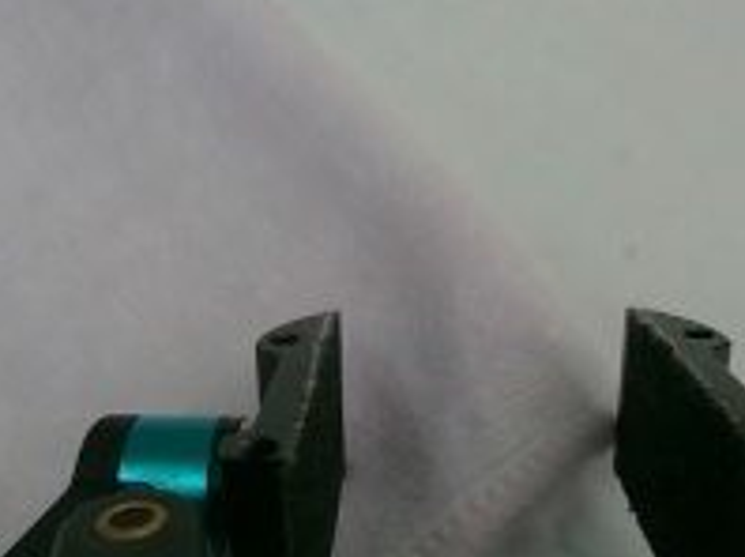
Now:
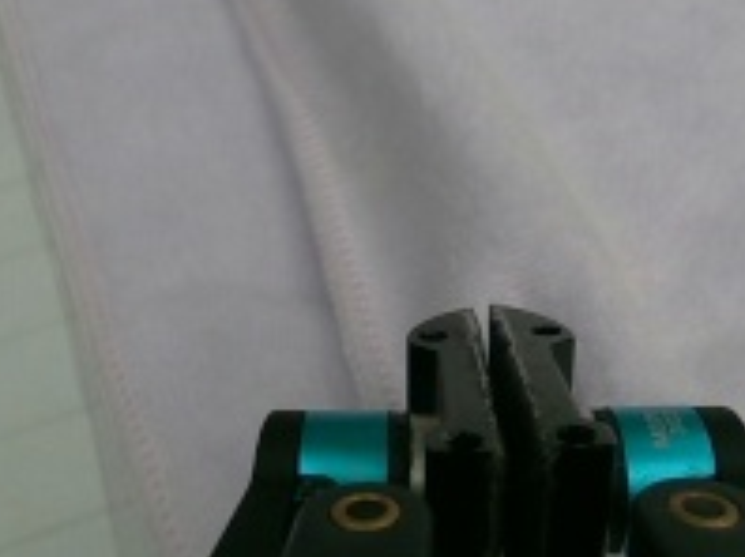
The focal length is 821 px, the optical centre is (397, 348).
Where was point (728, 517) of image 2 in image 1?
on the gripper
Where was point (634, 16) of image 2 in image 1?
out of view
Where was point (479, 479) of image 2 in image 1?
on the gripper
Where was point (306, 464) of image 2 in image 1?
on the gripper
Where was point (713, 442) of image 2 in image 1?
on the gripper
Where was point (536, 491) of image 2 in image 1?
on the gripper
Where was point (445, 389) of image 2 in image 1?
on the gripper
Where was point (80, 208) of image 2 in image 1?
out of view
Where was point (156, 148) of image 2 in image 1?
out of view
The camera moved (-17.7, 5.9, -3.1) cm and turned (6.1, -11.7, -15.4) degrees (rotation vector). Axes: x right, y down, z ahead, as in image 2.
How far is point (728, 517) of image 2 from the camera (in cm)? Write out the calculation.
Match in image 1: it moves with the camera, so can't triangulate
Depth ≈ 6.8 cm
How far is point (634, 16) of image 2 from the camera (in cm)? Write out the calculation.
Match in image 1: out of view, so can't triangulate
Depth ≈ 17.9 cm
